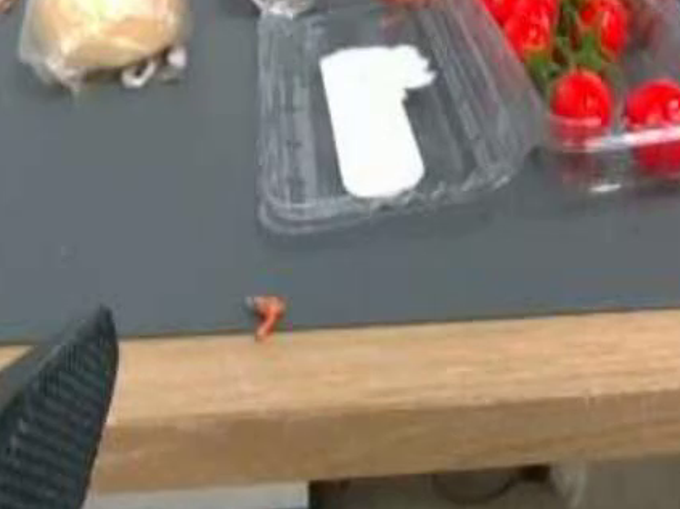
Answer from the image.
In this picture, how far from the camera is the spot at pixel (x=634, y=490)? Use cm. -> 124.8
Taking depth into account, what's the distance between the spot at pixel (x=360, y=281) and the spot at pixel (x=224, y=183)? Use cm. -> 8.5
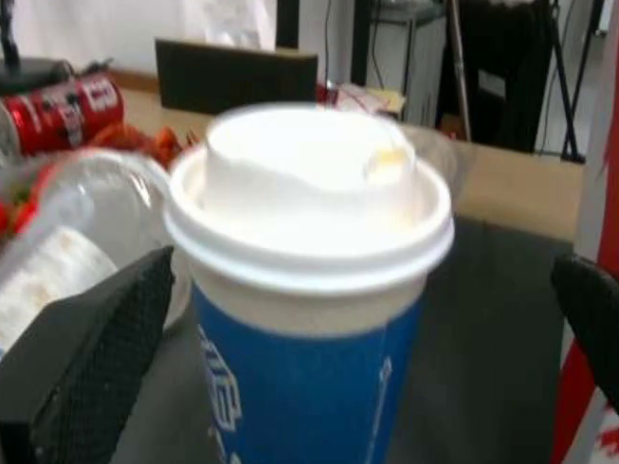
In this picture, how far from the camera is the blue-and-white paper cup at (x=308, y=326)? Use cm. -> 11.8
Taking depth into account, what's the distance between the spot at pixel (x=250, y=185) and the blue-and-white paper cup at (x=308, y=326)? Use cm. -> 3.1
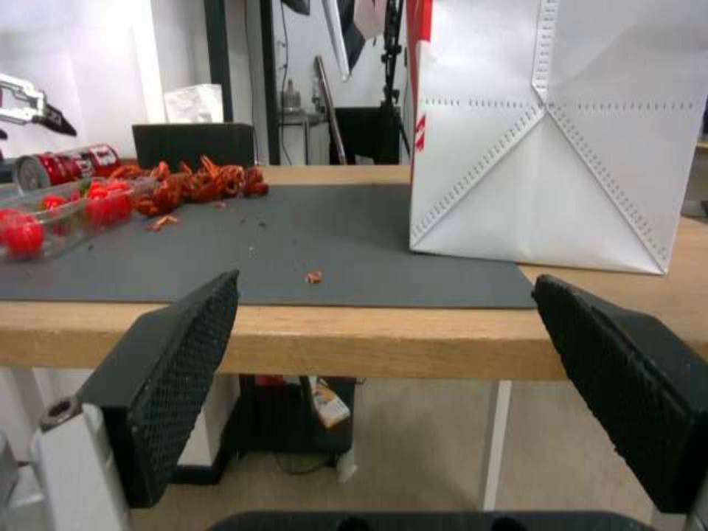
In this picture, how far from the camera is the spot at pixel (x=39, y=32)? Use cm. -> 81.5
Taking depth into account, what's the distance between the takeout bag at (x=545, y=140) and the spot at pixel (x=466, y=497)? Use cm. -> 102.4
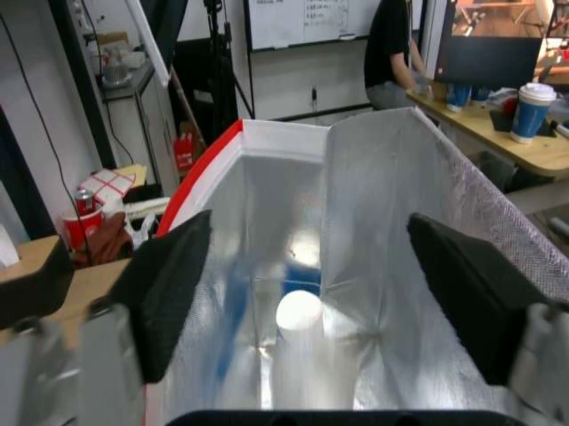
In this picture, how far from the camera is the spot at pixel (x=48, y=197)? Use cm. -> 82.1
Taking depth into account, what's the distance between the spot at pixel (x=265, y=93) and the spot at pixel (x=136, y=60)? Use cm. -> 110.7
